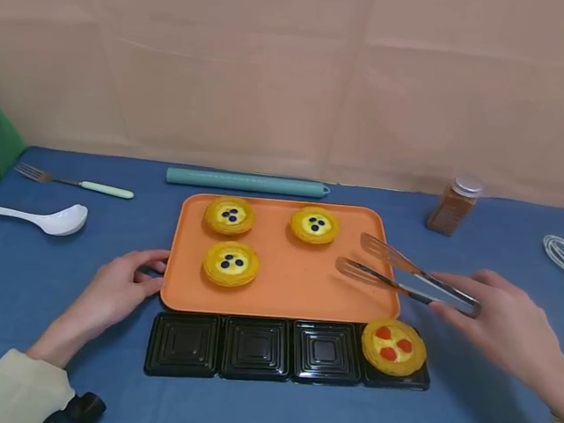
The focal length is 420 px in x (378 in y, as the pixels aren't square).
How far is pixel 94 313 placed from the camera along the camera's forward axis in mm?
405

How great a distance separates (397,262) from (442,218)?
0.453 ft

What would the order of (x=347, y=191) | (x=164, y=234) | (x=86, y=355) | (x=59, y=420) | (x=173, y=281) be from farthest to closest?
(x=347, y=191) > (x=164, y=234) > (x=173, y=281) > (x=86, y=355) > (x=59, y=420)

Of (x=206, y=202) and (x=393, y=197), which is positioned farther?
(x=393, y=197)

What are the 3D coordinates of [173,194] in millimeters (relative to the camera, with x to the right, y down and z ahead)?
(-175, -30, 668)

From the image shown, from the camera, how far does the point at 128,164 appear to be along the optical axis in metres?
0.698

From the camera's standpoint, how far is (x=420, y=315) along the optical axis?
1.820 feet

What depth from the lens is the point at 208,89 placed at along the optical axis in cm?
58.4

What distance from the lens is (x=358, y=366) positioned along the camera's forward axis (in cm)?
48.8

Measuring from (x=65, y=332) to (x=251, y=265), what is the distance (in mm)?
230

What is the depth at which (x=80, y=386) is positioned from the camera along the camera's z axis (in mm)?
448

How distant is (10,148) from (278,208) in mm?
445

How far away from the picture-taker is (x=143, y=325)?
0.497 metres

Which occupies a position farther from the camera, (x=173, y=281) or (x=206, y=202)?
(x=206, y=202)

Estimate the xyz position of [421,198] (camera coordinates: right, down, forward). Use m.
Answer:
(0.240, -0.025, 0.724)

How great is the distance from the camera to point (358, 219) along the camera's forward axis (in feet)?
2.099

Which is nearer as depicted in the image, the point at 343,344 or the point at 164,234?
the point at 343,344

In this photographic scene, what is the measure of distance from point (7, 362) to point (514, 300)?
47.8cm

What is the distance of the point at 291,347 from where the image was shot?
0.498m

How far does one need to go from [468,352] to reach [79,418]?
0.445 meters

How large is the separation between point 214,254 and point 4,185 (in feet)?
1.192

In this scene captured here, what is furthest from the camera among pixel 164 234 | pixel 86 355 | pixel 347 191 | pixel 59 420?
pixel 347 191

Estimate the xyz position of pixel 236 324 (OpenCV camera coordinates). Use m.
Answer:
(-0.055, 0.153, 0.509)
